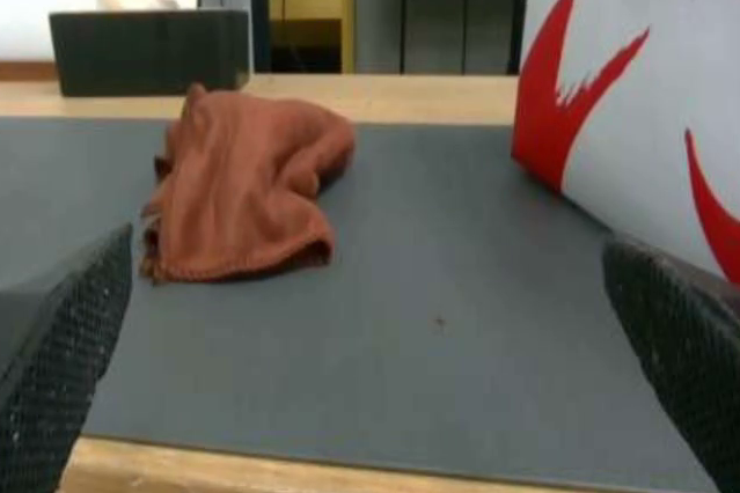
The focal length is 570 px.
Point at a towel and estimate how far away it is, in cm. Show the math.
Position in the image: (246, 189)
Endpoints: (158, 180), (317, 204)
Size in the image = √((317 − 158)² + (204 − 180)²) = 161 px
True size ≈ 9.2 cm
Distance = focal length × true size ÷ size in the image = 570 × 9.2 ÷ 161 = 32.6 cm
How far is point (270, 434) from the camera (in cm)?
19.0
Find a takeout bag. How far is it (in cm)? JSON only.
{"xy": [711, 56], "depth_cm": 24.4}
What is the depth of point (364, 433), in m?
0.190
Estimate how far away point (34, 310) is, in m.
0.089
